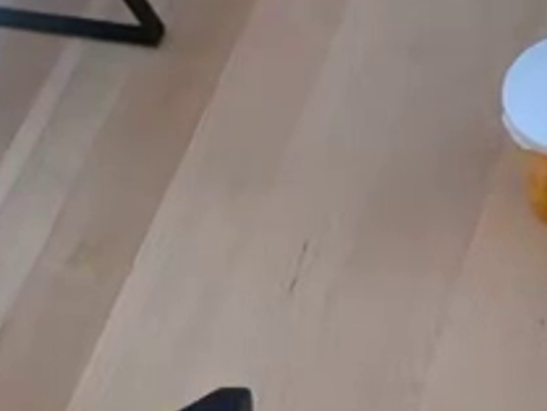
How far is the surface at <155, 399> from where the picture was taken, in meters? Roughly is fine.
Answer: 0.35 meters
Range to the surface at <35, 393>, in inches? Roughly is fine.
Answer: 14 inches
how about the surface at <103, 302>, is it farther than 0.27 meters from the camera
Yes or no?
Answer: yes
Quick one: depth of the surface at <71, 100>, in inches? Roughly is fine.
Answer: 17 inches
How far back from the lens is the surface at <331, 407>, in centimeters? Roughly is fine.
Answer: 32 centimeters
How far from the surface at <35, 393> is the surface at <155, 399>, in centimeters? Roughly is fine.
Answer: 6 centimeters
